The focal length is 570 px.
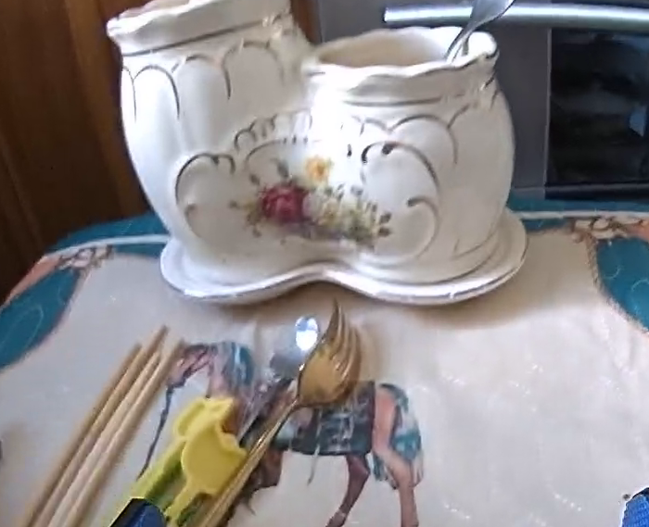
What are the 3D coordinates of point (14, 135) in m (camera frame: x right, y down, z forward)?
(-0.312, -0.136, 0.505)

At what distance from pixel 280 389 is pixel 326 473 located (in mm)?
51

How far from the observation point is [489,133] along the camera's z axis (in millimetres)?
216

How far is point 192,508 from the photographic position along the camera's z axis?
186 mm

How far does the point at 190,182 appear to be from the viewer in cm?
23.4

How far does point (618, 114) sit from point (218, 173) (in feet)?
1.394

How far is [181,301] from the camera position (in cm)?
30.1

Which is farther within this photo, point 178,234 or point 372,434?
point 178,234

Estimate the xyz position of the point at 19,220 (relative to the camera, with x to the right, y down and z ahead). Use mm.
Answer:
(-330, -55, 555)

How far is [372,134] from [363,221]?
0.038m

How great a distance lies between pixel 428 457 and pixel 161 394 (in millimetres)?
123

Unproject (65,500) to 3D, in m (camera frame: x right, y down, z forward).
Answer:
(-0.107, 0.090, 0.199)

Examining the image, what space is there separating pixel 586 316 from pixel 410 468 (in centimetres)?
11.3

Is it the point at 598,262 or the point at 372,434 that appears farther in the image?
the point at 598,262

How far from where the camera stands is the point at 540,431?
192 mm

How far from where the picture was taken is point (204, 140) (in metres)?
0.223

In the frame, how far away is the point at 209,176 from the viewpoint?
0.755 ft

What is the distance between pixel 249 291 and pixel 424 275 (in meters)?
0.079

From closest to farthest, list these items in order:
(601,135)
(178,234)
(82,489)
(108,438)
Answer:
1. (82,489)
2. (108,438)
3. (178,234)
4. (601,135)

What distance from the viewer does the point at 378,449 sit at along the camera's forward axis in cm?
20.0

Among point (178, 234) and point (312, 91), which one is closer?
point (312, 91)

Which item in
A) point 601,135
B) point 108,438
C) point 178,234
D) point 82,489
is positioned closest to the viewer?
point 82,489

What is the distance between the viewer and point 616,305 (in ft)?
0.791
